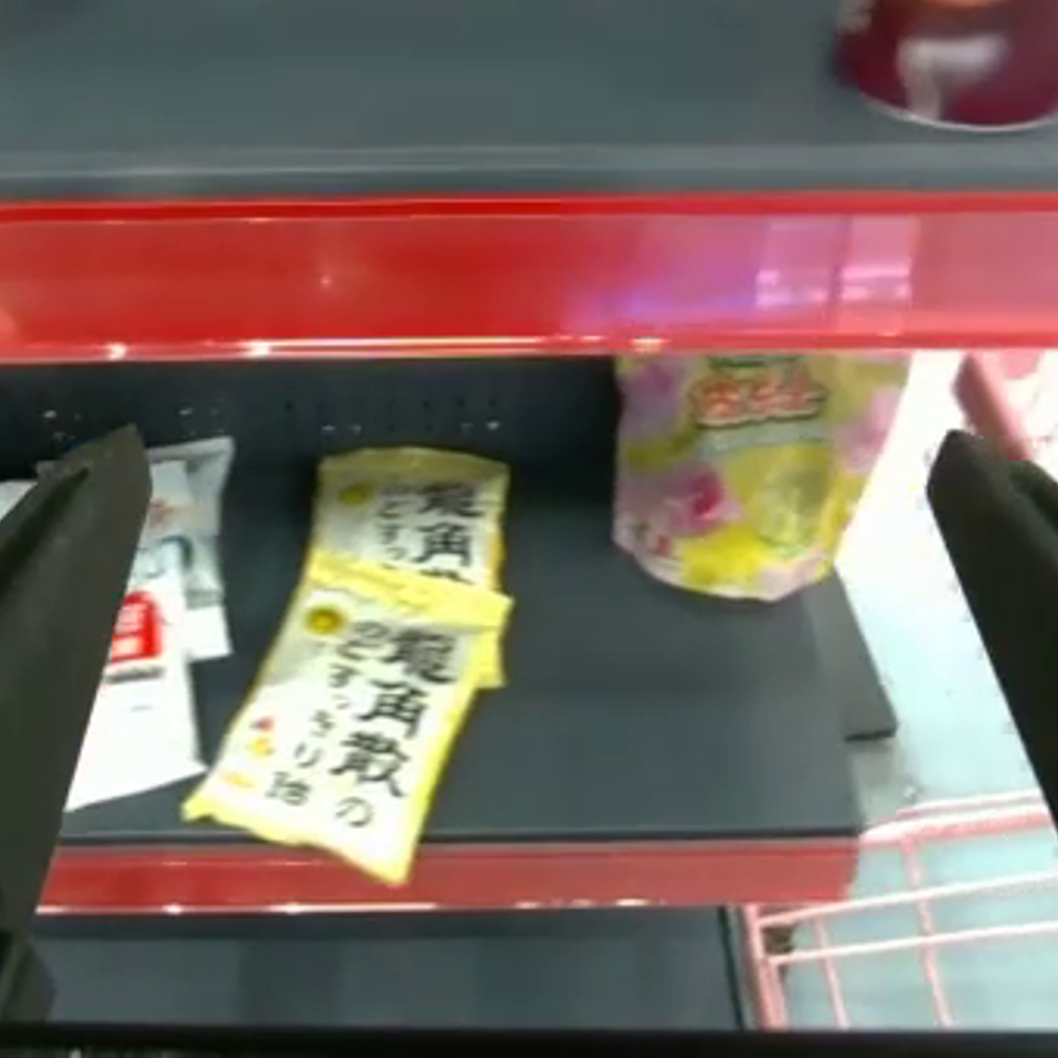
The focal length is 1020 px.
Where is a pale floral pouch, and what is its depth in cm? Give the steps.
Position in the image: (751, 471)
Opposite edges: (617, 476), (872, 476)
Size in the image = 872 - 617 = 255 px
True size ~ 15.4 cm
Distance = focal length * true size / size in the image = 1020 * 15.4 / 255 = 61.6 cm
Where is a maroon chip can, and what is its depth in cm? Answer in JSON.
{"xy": [972, 20], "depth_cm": 24.4}
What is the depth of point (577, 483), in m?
0.726
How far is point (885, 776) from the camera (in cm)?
114.0
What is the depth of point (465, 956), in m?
0.893
